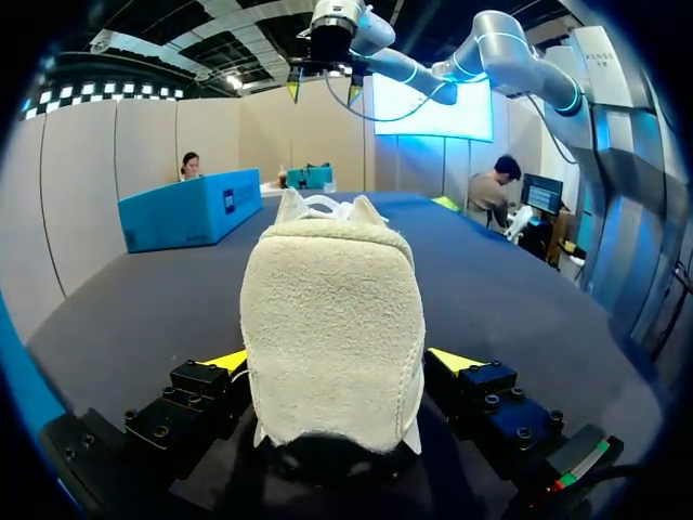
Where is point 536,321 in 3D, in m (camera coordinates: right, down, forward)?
(0.212, 0.061, 0.181)

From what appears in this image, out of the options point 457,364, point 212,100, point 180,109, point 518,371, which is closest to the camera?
point 457,364

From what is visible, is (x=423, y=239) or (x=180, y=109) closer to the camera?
(x=423, y=239)

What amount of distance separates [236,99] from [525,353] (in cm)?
316.2

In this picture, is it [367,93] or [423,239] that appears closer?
[423,239]

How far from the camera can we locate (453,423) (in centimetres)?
6.4

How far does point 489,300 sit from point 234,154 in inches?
112.89

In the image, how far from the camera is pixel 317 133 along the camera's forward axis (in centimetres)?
211.4

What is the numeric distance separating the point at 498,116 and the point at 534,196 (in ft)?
3.161

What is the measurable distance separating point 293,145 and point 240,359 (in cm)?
255.3

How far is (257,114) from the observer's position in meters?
2.091

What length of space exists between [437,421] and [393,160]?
7.594 feet

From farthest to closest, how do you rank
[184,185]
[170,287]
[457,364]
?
[184,185]
[170,287]
[457,364]

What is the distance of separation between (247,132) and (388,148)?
163.2 centimetres

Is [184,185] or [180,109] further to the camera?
[180,109]

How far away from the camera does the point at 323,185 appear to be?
1666 mm

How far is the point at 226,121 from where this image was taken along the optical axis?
2.031 meters

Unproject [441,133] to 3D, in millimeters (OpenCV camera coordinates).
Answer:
(796, -1084, 1539)

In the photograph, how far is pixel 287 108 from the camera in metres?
2.033

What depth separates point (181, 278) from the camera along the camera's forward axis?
28.1cm

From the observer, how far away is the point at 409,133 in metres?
1.682

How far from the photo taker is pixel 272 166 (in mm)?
2320

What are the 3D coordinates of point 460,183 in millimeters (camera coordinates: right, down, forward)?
(1151, -811, 1959)
